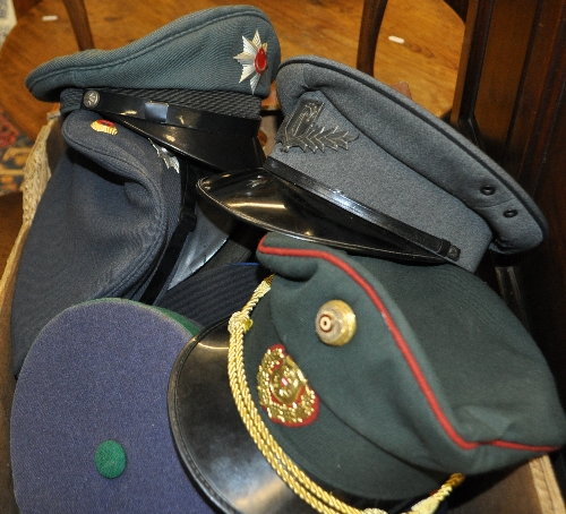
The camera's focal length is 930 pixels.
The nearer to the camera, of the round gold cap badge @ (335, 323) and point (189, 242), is the round gold cap badge @ (335, 323).
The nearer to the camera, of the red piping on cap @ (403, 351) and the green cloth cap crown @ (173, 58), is the red piping on cap.
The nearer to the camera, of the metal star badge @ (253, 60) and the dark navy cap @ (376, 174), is the dark navy cap.
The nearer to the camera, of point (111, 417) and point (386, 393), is point (386, 393).
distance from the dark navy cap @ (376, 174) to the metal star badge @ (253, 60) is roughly 25 centimetres
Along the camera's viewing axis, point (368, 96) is 67 centimetres out.
